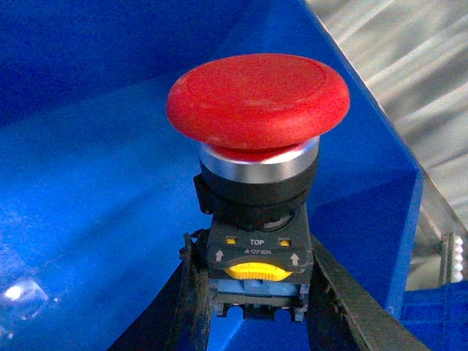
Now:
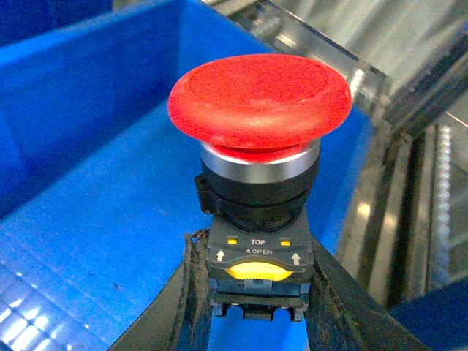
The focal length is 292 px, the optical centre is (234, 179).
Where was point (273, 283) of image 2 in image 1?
moved
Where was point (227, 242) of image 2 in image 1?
moved
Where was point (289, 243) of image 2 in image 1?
moved
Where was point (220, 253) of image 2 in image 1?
moved
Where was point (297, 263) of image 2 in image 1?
moved
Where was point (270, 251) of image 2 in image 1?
moved
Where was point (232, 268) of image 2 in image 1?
moved
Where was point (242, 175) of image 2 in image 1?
moved
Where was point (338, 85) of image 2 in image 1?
on the gripper
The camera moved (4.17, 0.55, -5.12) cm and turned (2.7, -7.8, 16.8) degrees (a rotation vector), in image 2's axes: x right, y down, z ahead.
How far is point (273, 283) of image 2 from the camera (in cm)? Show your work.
Match in image 1: it moved, so can't triangulate
Estimated depth ≈ 8.3 cm
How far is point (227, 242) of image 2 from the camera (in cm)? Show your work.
Match in image 1: it moved, so can't triangulate
Estimated depth ≈ 8.3 cm
